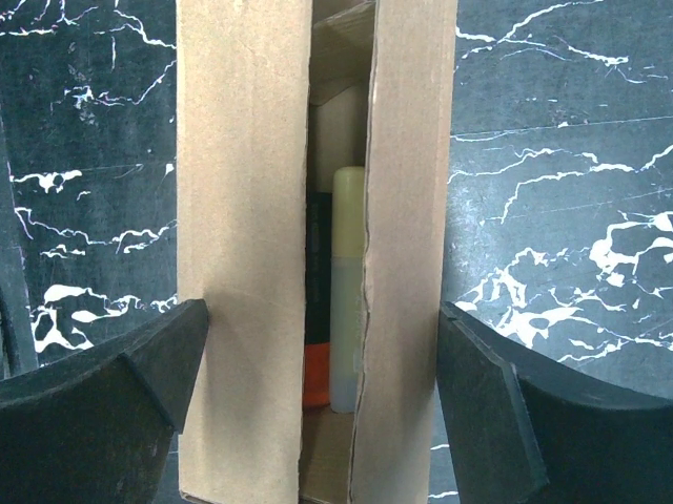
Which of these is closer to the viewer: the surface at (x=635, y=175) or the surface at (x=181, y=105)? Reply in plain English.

Closer: the surface at (x=181, y=105)

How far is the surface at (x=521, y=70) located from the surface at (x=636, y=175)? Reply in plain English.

Somewhere around 7.4cm.

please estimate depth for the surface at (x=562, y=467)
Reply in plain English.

Roughly 6.4cm.

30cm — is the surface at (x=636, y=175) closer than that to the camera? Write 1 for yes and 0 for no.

1

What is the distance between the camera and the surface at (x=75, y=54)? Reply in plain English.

That's 24.6cm.

